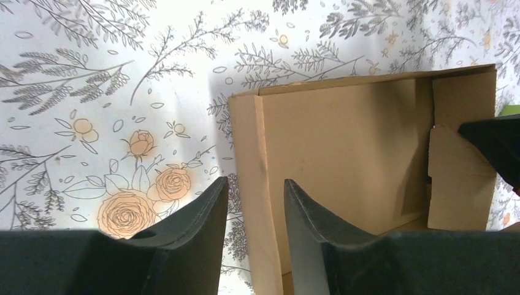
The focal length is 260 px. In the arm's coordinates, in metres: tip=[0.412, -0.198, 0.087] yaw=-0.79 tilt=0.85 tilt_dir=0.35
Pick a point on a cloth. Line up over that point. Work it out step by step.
Cloth: pixel (123, 70)
Where the gripper would land: (217, 162)
Gap right in the picture ≈ -0.067 m
Gap up in the picture ≈ 0.070 m
Picture right, in the arm's axes = (cos(yaw), sin(yaw)) = (cos(-0.79), sin(-0.79)) = (0.704, -0.710)
Picture up, in the arm's axes = (-sin(yaw), cos(yaw)) = (0.710, 0.704)
Move = gap right × picture right + gap up × picture up = -0.067 × (0.704, -0.710) + 0.070 × (0.710, 0.704) = (0.003, 0.097) m
Target = tip + move = (0.412, -0.198) + (0.003, 0.097) = (0.415, -0.101) m
Length of the move = √(0.003² + 0.097²) = 0.097 m
Lined up before moving (within 0.02 m)? 0.097 ≥ 0.02, so no
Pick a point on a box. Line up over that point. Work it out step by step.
Box: pixel (340, 133)
Where the gripper would land: (217, 162)
Gap right in the picture ≈ 0.125 m
Gap up in the picture ≈ 0.022 m
Picture right, in the arm's axes = (cos(yaw), sin(yaw)) = (cos(-0.79), sin(-0.79)) = (0.704, -0.710)
Picture up, in the arm's axes = (-sin(yaw), cos(yaw)) = (0.710, 0.704)
Move = gap right × picture right + gap up × picture up = 0.125 × (0.704, -0.710) + 0.022 × (0.710, 0.704) = (0.104, -0.073) m
Target = tip + move = (0.412, -0.198) + (0.104, -0.073) = (0.516, -0.271) m
Length of the move = √(0.104² + (-0.073)²) = 0.127 m
Lined up before moving (within 0.02 m)? 0.127 ≥ 0.02, so no
